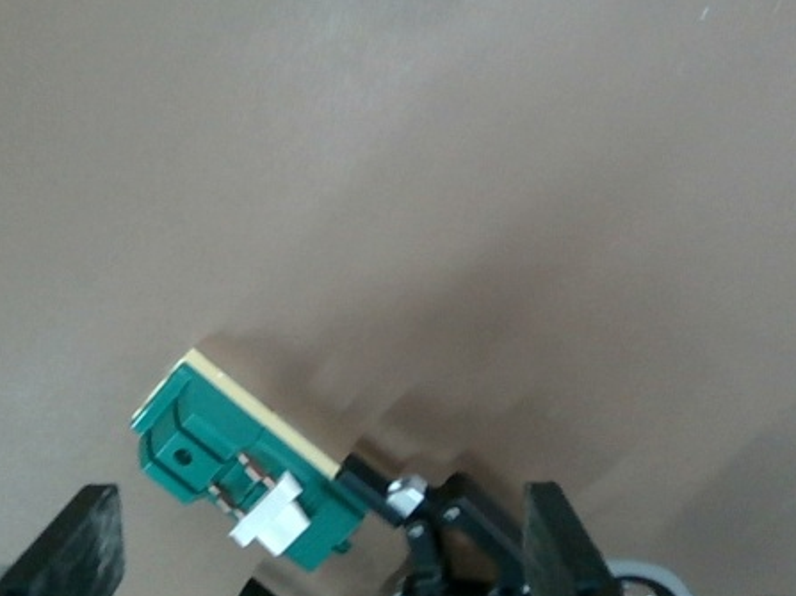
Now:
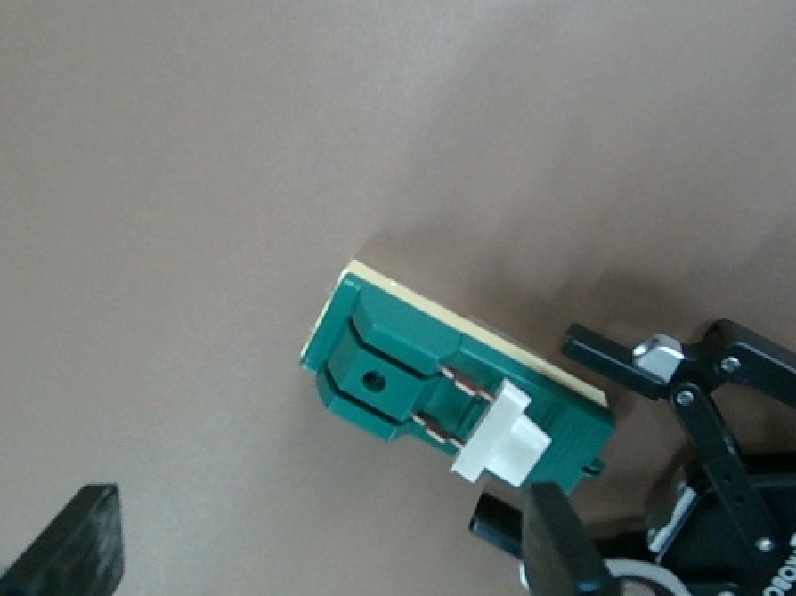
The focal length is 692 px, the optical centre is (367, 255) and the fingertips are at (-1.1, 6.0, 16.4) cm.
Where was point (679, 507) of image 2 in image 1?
out of view
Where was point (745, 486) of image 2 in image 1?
out of view
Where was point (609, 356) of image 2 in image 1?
[370, 487]
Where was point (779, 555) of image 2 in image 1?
out of view
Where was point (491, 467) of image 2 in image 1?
[260, 536]
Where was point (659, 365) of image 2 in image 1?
[404, 503]
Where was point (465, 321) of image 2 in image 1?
[271, 414]
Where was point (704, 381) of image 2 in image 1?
[432, 521]
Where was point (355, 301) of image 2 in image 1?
[183, 389]
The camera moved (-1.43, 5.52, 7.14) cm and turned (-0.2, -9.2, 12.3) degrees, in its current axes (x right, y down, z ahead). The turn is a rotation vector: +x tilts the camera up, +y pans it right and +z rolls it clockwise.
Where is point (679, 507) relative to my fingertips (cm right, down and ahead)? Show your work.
In image 1: out of view, so can't triangulate
Depth by eye ≈ 24.8 cm
Right of the camera ≈ 11.3 cm
Down from the camera ≈ 9.2 cm
Offset = (right, down, depth) - fingertips = (11.3, 9.2, 24.8) - (-1.1, 6.0, 16.4) = (12.4, 3.2, 8.4) cm
Is that point where the fingertips would close? no
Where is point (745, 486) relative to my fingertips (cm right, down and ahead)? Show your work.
In image 1: out of view, so can't triangulate
Depth by eye ≈ 23.4 cm
Right of the camera = (x - centre x) * depth / focal length = (745 - 367) * 23.4 / 692 = 12.8 cm
Down from the camera = (y - centre y) * depth / focal length = (486 - 255) * 23.4 / 692 = 7.8 cm
Offset = (right, down, depth) - fingertips = (12.8, 7.8, 23.4) - (-1.1, 6.0, 16.4) = (13.9, 1.8, 7.0) cm
Is that point where the fingertips would close? no
